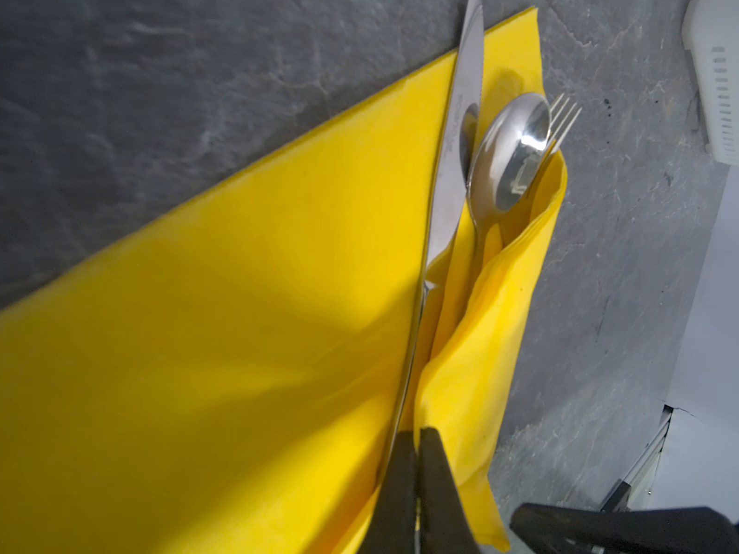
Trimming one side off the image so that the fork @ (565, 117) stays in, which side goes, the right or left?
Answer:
Left
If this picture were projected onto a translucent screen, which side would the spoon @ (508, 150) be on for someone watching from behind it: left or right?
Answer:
Left
